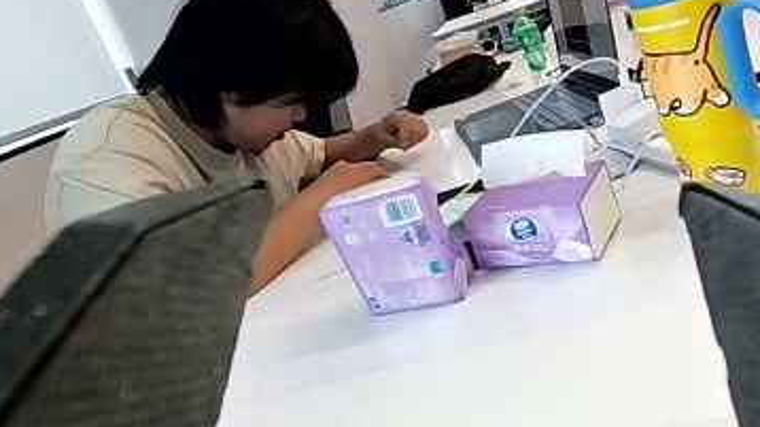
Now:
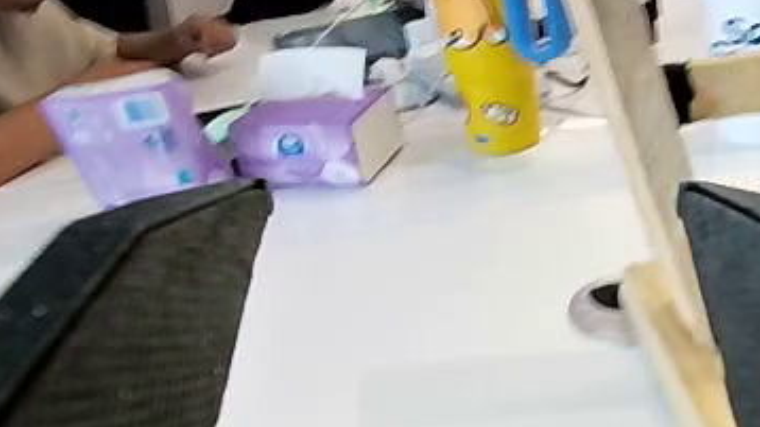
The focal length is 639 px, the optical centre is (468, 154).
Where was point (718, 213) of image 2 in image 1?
on the gripper
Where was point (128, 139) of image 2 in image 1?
[389, 237]
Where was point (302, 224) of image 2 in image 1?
[551, 303]
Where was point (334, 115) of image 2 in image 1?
[562, 195]
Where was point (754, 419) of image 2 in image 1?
on the gripper
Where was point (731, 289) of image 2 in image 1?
on the gripper
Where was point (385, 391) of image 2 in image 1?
out of view
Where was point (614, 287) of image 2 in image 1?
out of view
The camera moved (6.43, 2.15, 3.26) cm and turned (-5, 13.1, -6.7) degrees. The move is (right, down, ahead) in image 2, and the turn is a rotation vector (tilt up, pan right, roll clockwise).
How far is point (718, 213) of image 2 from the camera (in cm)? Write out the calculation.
Same point in image 1: it moves with the camera, so can't triangulate
Depth ≈ 8.2 cm
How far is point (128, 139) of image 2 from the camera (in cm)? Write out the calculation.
Same point in image 1: (389, 237)
Lens distortion: small
With the camera's turn undone = (389, 237) rotated by (5, -13.1, 6.7) degrees = (228, 165)
Disparity in x = 228 − 128 = 100 px
Pixels from centre = 228 − 468 = -240 px
Depth = (focal length × move right − pixels from centre × move ahead) ÷ disparity = (639 × 6.43 − (-240) × 3.26) ÷ 100 = (4108.77 − (-782.4)) ÷ 100 = 4891.17 ÷ 100 = 48.9 cm
